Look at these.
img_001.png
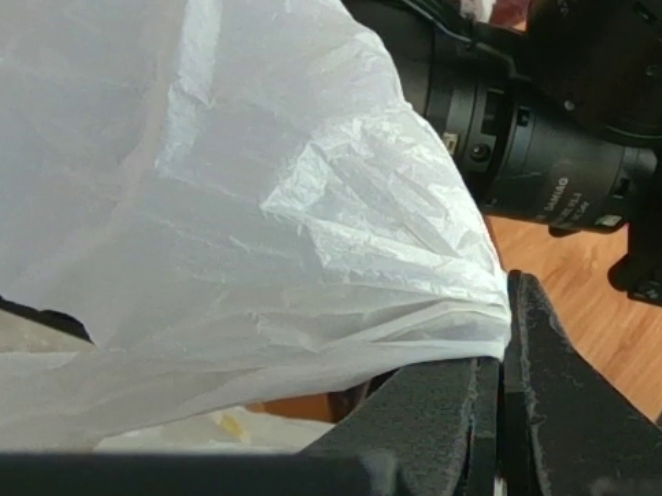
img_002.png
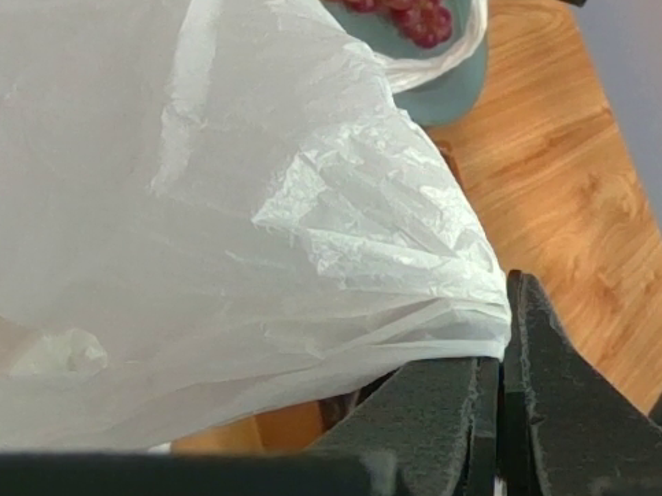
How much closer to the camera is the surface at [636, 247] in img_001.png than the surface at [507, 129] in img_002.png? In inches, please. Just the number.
18.2
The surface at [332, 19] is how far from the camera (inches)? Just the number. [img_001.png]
5.8
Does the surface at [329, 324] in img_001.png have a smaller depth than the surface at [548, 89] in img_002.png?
yes
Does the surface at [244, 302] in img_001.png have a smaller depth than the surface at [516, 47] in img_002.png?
yes
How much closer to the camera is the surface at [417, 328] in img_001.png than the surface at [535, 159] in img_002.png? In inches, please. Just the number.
24.6
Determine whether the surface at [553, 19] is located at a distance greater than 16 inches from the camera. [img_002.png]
yes
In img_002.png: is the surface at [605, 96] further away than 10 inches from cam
yes
